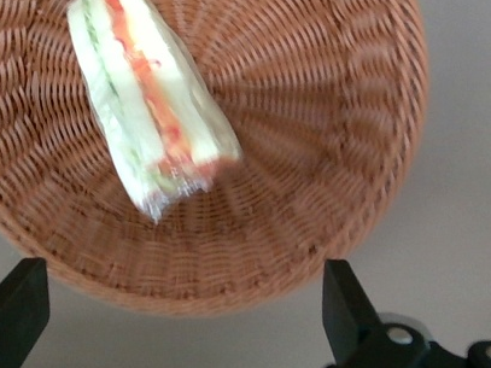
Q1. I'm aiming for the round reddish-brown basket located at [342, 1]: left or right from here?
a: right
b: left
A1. a

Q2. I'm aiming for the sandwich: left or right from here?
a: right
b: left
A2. b

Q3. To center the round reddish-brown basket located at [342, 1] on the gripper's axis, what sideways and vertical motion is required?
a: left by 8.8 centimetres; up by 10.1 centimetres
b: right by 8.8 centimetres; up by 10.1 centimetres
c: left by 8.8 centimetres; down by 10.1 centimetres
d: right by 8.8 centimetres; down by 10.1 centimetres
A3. b

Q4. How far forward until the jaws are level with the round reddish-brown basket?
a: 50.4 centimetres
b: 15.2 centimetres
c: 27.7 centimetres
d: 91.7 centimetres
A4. b

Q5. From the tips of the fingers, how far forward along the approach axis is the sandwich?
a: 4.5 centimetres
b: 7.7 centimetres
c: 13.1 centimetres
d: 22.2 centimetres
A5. b

